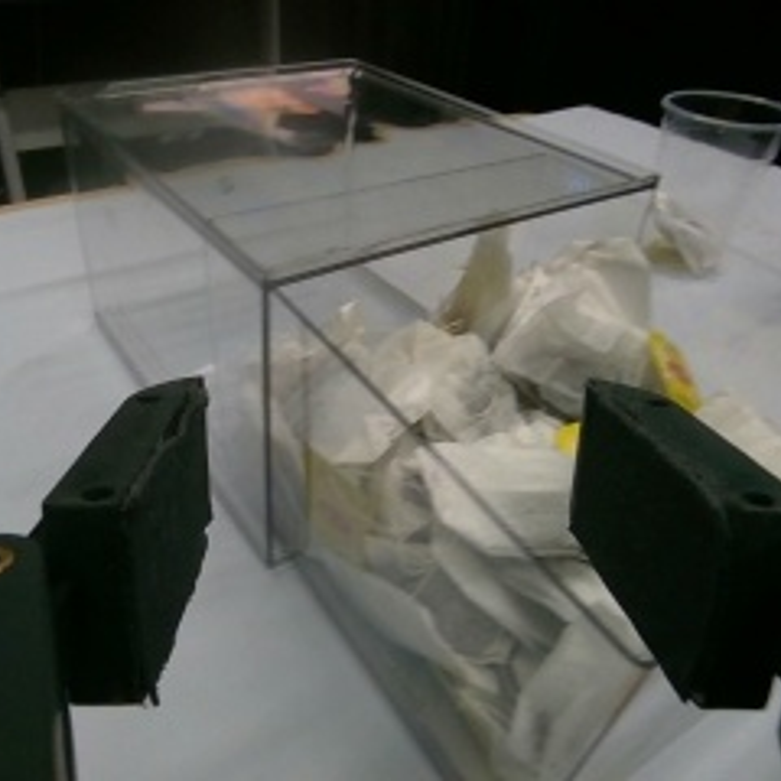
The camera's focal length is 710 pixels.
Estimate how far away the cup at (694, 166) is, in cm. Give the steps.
Actual span: about 5.7 cm
Endpoints: (659, 147), (750, 197)
Span in pixels = sqrt((750 - 659)^2 + (197 - 147)^2) = 104 px
Depth = focal length * actual span / span in pixels = 710 * 5.7 / 104 = 38.9 cm
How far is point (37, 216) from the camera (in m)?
0.460
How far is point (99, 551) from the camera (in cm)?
6.5
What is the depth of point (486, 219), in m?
0.209
